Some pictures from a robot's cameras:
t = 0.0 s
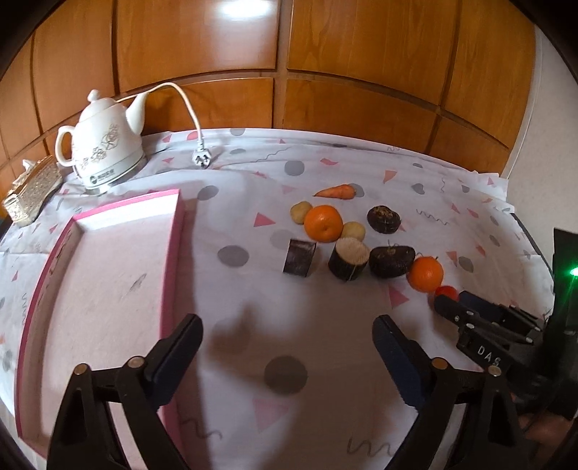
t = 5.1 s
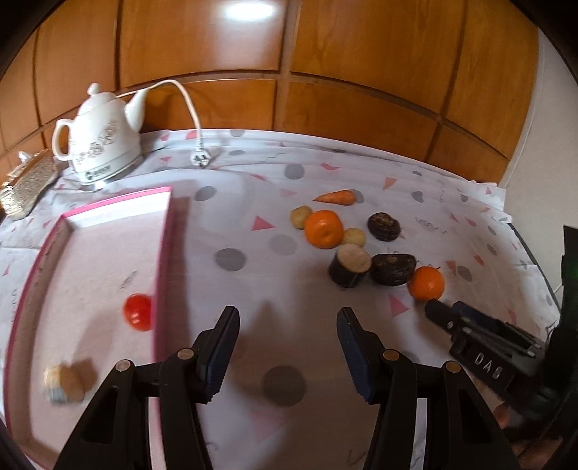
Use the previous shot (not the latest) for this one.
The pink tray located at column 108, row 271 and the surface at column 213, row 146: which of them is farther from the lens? the surface at column 213, row 146
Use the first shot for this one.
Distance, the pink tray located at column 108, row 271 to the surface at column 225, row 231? about 0.141 metres
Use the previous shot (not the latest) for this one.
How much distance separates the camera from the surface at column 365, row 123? about 0.410 metres
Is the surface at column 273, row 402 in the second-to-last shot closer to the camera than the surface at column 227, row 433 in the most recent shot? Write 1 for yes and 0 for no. 0
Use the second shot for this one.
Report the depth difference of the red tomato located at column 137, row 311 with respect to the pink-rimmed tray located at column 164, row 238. about -0.050 metres
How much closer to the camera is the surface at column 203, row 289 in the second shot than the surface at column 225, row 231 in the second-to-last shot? 0.057 metres
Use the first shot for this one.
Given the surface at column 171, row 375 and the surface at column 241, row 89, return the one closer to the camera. the surface at column 171, row 375
